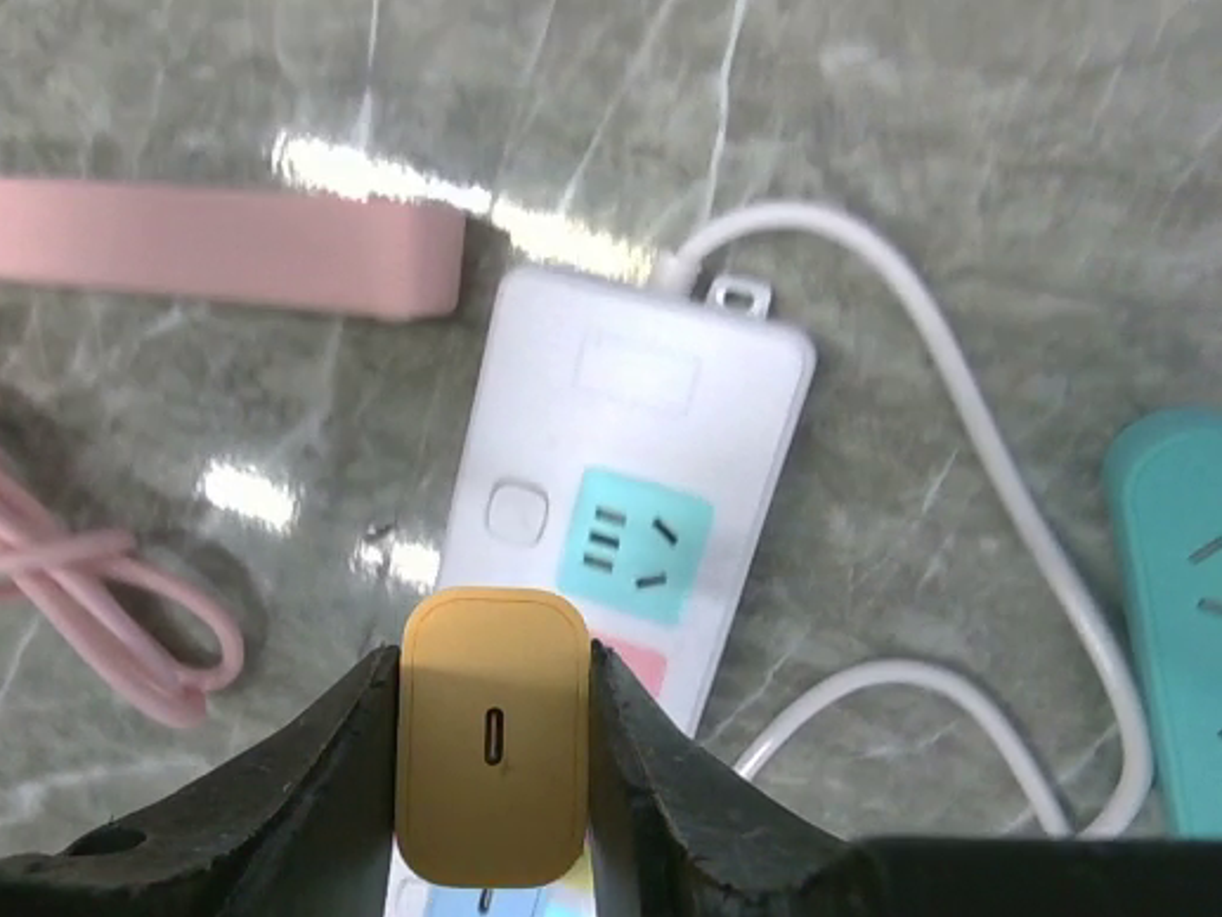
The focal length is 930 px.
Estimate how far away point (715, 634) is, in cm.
23.5
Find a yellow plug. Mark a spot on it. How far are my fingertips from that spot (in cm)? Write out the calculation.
Where the fingertips would meet: pixel (492, 668), depth ≈ 14.9 cm
Yellow plug: pixel (495, 658), depth ≈ 13.4 cm
Forward = object depth - fingertip depth = 13.4 - 14.9 = -1.5 cm
Right of the fingertips ≈ 0.1 cm
Down from the fingertips ≈ -0.3 cm
Distance = √(forward² + right² + down²) = √((-1.5)² + 0.1² + (-0.3)²) = 1.5 cm
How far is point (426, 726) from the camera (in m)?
0.13
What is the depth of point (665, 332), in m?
0.22
